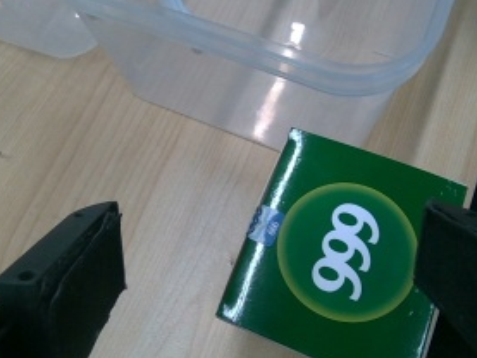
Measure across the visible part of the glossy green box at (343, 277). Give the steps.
Physical size ~ 8.5 cm
Edge pixels: (313, 356), (389, 160)
Size in the image = sqrt((389 - 313)**2 + (356 - 160)**2) = 210 px
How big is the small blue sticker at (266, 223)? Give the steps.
Physical size ~ 1.4 cm
Edge pixels: (259, 241), (272, 209)
Size in the image = sqrt((272 - 259)**2 + (241 - 209)**2) = 35 px
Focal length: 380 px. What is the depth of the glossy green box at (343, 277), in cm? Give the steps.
Depth = focal length * physical size / size in the image = 380 * 8.5 / 210 = 15.4 cm
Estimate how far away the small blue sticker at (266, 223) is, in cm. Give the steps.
Depth = focal length * physical size / size in the image = 380 * 1.4 / 35 = 15.2 cm
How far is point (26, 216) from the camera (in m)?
0.247
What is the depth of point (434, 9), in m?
0.150
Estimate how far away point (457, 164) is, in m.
0.229
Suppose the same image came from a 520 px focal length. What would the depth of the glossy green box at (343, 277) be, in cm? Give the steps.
Depth = focal length * physical size / size in the image = 520 * 8.5 / 210 = 21.0 cm
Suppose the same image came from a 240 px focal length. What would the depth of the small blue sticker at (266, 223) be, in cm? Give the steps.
Depth = focal length * physical size / size in the image = 240 * 1.4 / 35 = 9.6 cm
